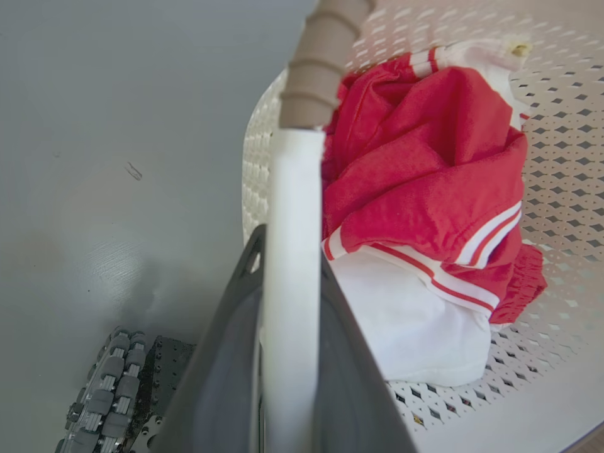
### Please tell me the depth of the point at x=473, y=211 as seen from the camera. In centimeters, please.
15.2

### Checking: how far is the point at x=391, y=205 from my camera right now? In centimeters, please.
15.0

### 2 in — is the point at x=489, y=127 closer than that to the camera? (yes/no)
no

